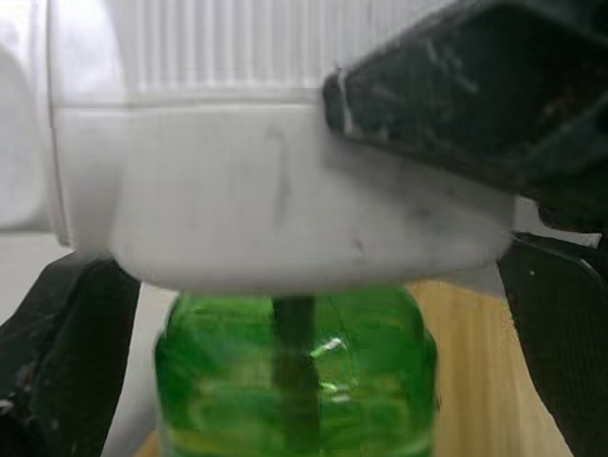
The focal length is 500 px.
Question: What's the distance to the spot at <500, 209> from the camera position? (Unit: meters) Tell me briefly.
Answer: The spot at <500, 209> sits 0.065 meters from the camera.

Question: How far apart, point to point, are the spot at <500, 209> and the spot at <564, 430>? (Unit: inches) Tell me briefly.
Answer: Going straight from the spot at <500, 209> to the spot at <564, 430> covers 1.6 inches.

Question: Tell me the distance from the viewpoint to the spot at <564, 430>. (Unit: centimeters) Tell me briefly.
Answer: The z-distance from the camera to the spot at <564, 430> is 8.0 centimeters.

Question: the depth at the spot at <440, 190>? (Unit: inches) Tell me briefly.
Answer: From the viewpoint of this photo, the spot at <440, 190> is 2.4 inches away.

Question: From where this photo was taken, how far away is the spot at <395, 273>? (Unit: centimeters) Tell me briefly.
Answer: In this image, the depth of the spot at <395, 273> is roughly 6.3 centimeters.

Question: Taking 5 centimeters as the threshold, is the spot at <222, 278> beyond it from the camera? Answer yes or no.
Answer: Yes

